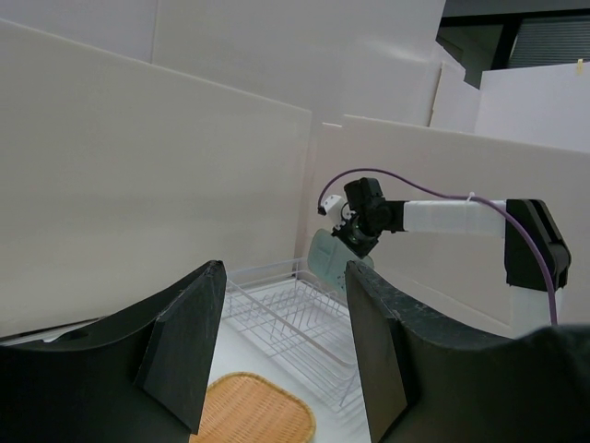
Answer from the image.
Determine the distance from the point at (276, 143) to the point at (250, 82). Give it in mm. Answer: 183 millimeters.
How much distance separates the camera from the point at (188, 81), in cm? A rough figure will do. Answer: 82 centimeters.
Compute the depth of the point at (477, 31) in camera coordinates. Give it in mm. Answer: 4037 millimeters.
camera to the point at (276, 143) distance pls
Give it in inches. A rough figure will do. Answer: 42 inches.
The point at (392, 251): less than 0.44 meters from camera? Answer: Nope.
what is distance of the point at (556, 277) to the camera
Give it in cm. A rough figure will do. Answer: 48 centimeters.
